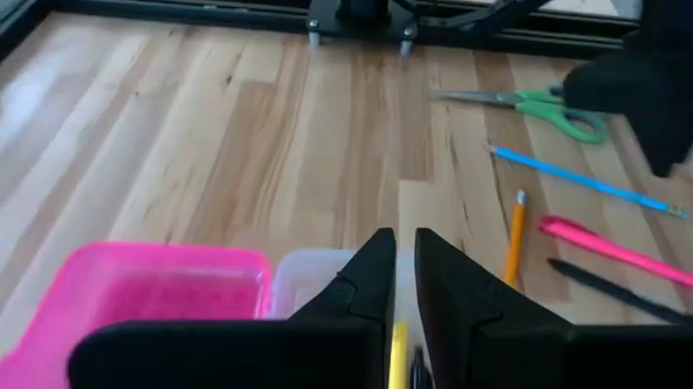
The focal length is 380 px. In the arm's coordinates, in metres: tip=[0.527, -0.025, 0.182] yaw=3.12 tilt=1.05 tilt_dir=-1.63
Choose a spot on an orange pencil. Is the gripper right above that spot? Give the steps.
Orange pencil: pixel (518, 216)
Going straight down, the gripper lands at: (373, 386)
Offset right in the image ~ 0.124 m
Offset up in the image ~ 0.134 m
Image right, in the arm's axes = (cos(yaw), sin(yaw)) = (cos(3.12), sin(3.12)) = (-1.000, 0.022)
Image up, in the arm's axes = (-sin(yaw), cos(yaw)) = (-0.022, -1.000)
Move = offset right * image right + offset up * image up = 0.124 * (-1.000, 0.022) + 0.134 * (-0.022, -1.000) = (-0.127, -0.131) m
New position = tip + move = (0.527, -0.025) + (-0.127, -0.131) = (0.400, -0.156) m
Distance to move = sqrt((-0.127)**2 + (-0.131)**2) = 0.182 m
Lined up (within 0.02 m)? 0.182 >= 0.02, so no
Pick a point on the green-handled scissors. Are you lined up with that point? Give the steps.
Green-handled scissors: pixel (538, 103)
Going straight down, the gripper lands at: (373, 386)
Offset right in the image ~ 0.183 m
Offset up in the image ~ 0.285 m
Image right, in the arm's axes = (cos(yaw), sin(yaw)) = (cos(3.12), sin(3.12)) = (-1.000, 0.022)
Image up, in the arm's axes = (-sin(yaw), cos(yaw)) = (-0.022, -1.000)
Move = offset right * image right + offset up * image up = 0.183 * (-1.000, 0.022) + 0.285 * (-0.022, -1.000) = (-0.189, -0.281) m
New position = tip + move = (0.527, -0.025) + (-0.189, -0.281) = (0.338, -0.306) m
Distance to move = sqrt((-0.189)**2 + (-0.281)**2) = 0.339 m
Lined up (within 0.02 m)? 0.339 >= 0.02, so no
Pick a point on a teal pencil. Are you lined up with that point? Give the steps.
Teal pencil: pixel (626, 195)
Going straight down, the gripper lands at: (373, 386)
Offset right in the image ~ 0.238 m
Offset up in the image ~ 0.165 m
Image right, in the arm's axes = (cos(yaw), sin(yaw)) = (cos(3.12), sin(3.12)) = (-1.000, 0.022)
Image up, in the arm's axes = (-sin(yaw), cos(yaw)) = (-0.022, -1.000)
Move = offset right * image right + offset up * image up = 0.238 * (-1.000, 0.022) + 0.165 * (-0.022, -1.000) = (-0.242, -0.160) m
New position = tip + move = (0.527, -0.025) + (-0.242, -0.160) = (0.285, -0.185) m
Distance to move = sqrt((-0.242)**2 + (-0.160)**2) = 0.290 m
Lined up (within 0.02 m)? 0.290 >= 0.02, so no
